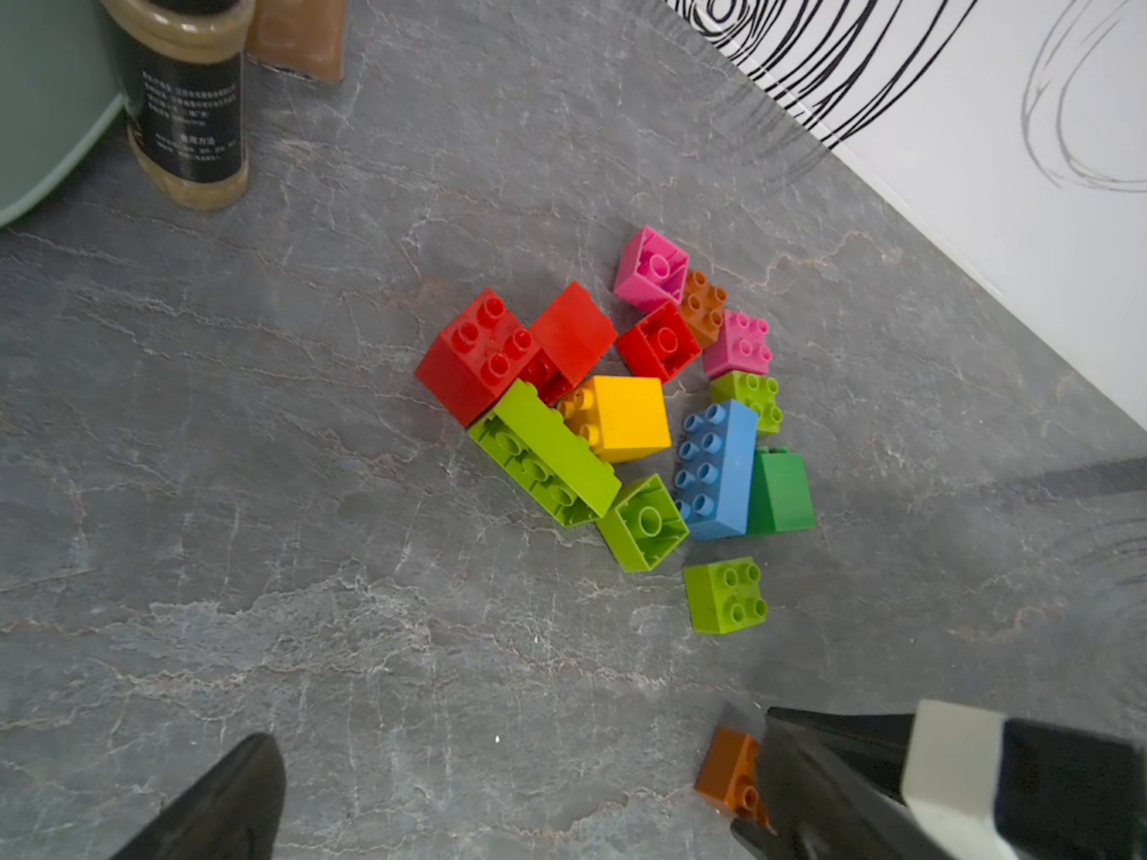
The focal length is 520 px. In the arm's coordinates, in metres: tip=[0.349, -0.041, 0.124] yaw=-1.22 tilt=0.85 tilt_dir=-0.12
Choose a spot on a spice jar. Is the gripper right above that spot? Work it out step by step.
Spice jar: pixel (186, 103)
Going straight down, the gripper lands at: (373, 685)
Gap right in the picture ≈ -0.079 m
Gap up in the picture ≈ 0.167 m
Picture right, in the arm's axes = (cos(yaw), sin(yaw)) = (cos(-1.22), sin(-1.22)) = (0.344, -0.939)
Picture up, in the arm's axes = (-sin(yaw), cos(yaw)) = (0.939, 0.344)
Move = gap right · picture right + gap up · picture up = -0.079 · (0.344, -0.939) + 0.167 · (0.939, 0.344) = (0.130, 0.132) m
Goal = tip + move = (0.349, -0.041) + (0.130, 0.132) = (0.479, 0.091) m
Length of the move = √(0.130² + 0.132²) = 0.185 m
Lined up (within 0.02 m)? 0.185 ≥ 0.02, so no
